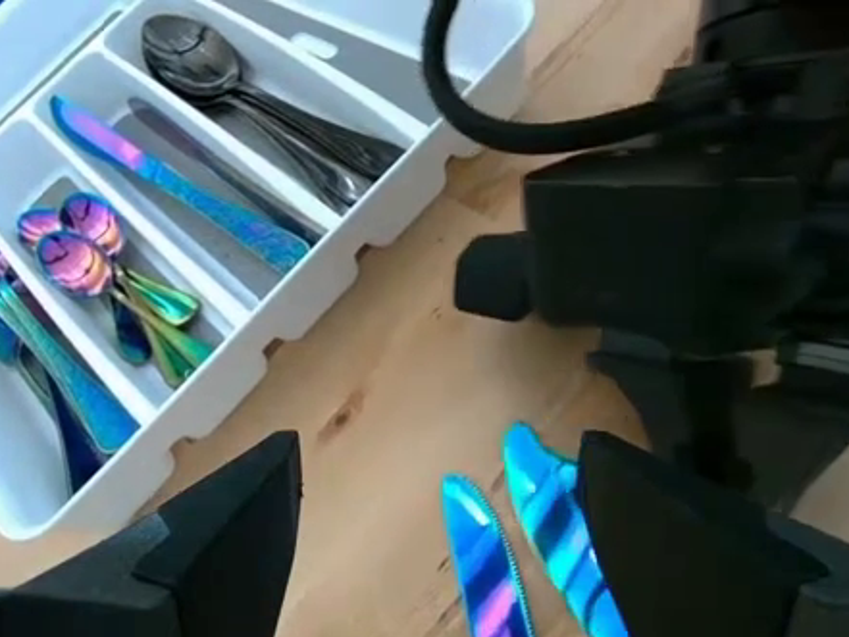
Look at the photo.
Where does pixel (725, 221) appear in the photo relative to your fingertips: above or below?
above
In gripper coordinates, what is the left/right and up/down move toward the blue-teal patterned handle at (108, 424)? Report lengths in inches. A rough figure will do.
5 inches to the left / 3 inches down
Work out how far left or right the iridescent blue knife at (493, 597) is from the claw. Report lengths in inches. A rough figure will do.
1 inch to the right
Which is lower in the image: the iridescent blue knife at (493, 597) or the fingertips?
the iridescent blue knife at (493, 597)
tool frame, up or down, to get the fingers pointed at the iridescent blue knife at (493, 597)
down
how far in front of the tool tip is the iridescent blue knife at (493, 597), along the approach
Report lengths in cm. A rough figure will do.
7 centimetres
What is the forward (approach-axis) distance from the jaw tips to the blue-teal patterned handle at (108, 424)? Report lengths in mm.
153 millimetres
